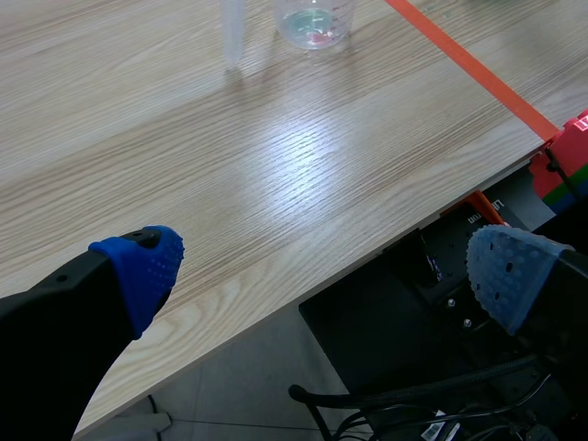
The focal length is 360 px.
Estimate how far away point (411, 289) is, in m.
0.478
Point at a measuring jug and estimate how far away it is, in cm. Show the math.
Position in the image: (309, 23)
Edges: (277, 24), (350, 24)
Span in the image = 350 - 277 = 73 px
Actual span ≈ 7.0 cm
Distance from the camera = focal length · actual span / span in the image = 360 · 7.0 / 73 = 34.5 cm
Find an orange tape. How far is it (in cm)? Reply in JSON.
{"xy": [524, 110], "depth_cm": 31.8}
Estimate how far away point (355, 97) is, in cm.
32.4
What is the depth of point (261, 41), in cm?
35.5
